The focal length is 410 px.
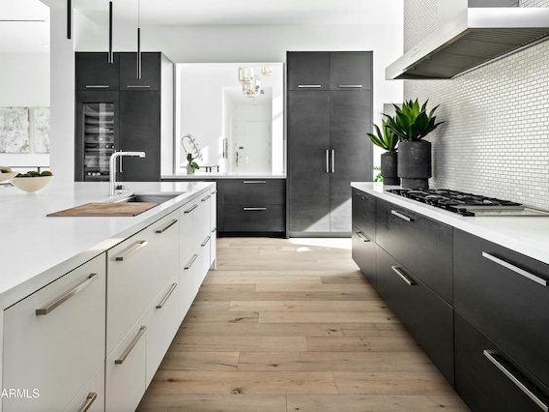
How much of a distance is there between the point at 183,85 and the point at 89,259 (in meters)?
5.64

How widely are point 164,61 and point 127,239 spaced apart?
460 cm

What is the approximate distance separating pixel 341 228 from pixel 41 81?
6.63 m

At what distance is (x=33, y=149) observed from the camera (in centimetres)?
822

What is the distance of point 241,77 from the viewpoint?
564 centimetres

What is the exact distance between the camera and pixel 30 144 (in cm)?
820

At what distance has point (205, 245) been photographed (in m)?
3.12

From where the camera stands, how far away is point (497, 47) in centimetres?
206

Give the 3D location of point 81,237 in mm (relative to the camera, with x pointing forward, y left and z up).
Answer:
(1157, 536, -87)

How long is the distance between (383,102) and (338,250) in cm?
246

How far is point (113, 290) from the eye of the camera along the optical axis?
3.95 ft

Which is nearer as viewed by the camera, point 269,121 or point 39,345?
point 39,345

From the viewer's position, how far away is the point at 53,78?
18.0 ft

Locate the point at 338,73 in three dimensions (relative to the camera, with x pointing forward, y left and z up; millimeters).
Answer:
(5204, -812, 1677)

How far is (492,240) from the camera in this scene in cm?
126

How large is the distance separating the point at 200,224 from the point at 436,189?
1.77 metres

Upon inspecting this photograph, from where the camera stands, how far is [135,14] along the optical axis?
18.0 feet

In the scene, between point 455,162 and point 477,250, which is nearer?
point 477,250

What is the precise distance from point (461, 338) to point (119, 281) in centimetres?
122

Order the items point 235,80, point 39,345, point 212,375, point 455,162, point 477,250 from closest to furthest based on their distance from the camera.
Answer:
point 39,345
point 477,250
point 212,375
point 455,162
point 235,80

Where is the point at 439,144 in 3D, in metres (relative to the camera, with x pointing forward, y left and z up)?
(3.14, -1.26, 0.47)

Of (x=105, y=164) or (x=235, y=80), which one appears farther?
(x=235, y=80)

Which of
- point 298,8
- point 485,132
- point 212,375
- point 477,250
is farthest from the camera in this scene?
point 298,8
